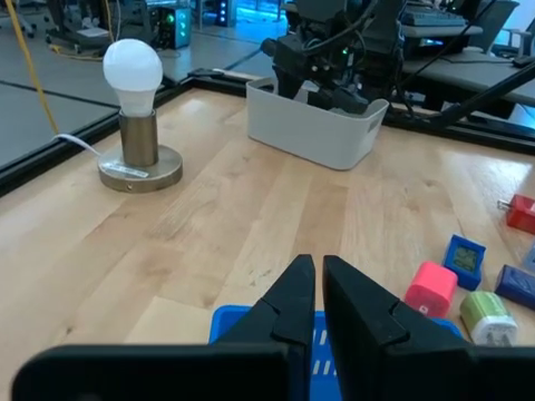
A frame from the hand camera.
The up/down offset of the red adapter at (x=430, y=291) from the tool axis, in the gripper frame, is 11.1 centimetres down.
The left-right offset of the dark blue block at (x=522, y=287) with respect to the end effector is 21.1 centimetres to the right.
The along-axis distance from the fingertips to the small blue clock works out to 23.4 centimetres.
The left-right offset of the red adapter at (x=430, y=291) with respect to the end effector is 10.9 centimetres to the right.
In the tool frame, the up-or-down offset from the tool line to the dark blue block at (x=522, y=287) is 13.2 centimetres down.
